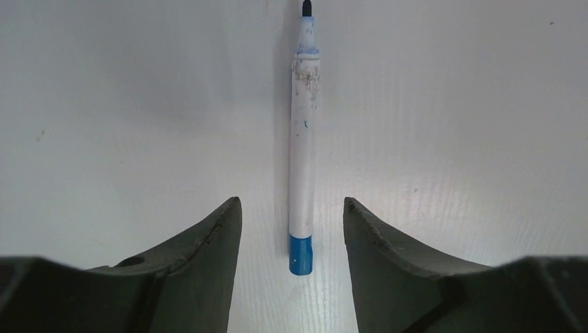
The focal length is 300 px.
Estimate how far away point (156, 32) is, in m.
0.152
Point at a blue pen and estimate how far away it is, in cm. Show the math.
Position in the image: (301, 173)
Endpoints: (289, 137), (313, 138)
Apparent size = √((313 − 289)² + (138 − 137)²) = 24 px
Real size ≈ 1.4 cm
Distance from the camera = focal length × real size ÷ apparent size = 300 × 1.4 ÷ 24 = 17.5 cm
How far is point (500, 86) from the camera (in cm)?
16.7
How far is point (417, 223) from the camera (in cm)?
20.5
